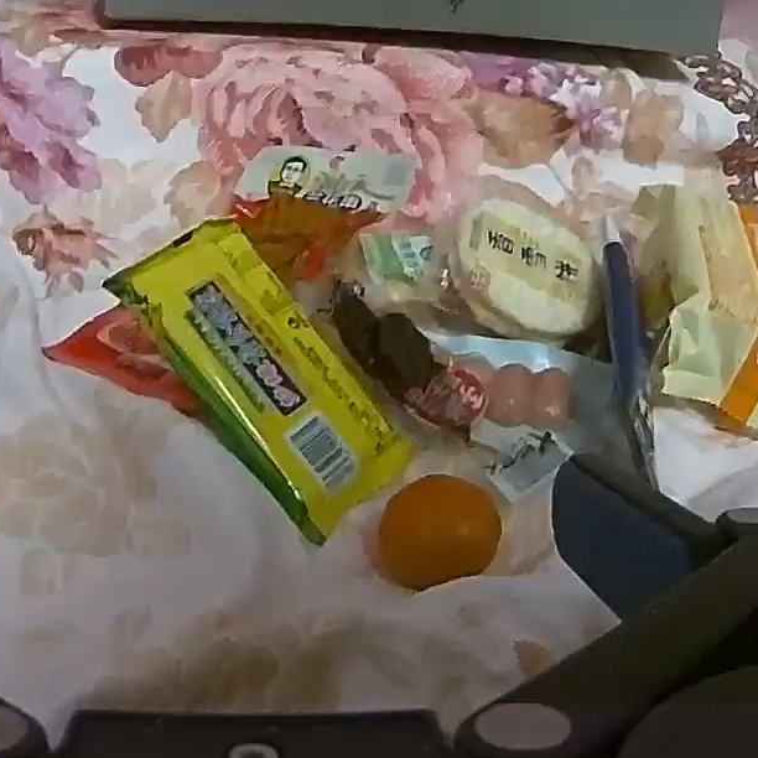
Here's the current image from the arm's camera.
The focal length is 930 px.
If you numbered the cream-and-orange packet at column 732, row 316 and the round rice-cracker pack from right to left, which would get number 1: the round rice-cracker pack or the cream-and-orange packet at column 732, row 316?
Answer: The cream-and-orange packet.
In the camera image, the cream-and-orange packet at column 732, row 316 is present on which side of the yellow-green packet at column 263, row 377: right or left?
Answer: Right.
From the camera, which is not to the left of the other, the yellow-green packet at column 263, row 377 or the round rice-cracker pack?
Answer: The round rice-cracker pack.
